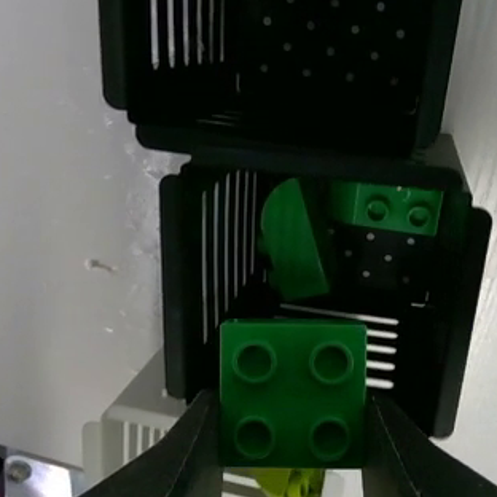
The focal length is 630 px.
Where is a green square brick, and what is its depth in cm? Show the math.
Position in the image: (292, 373)
Opposite edges: (293, 320), (293, 467)
Size in the image = 467 - 320 = 147 px
True size ≈ 3.2 cm
Distance = focal length × true size / size in the image = 630 × 3.2 / 147 = 13.7 cm
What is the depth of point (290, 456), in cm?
13.6
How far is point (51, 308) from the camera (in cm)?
30.4
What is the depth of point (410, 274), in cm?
26.7
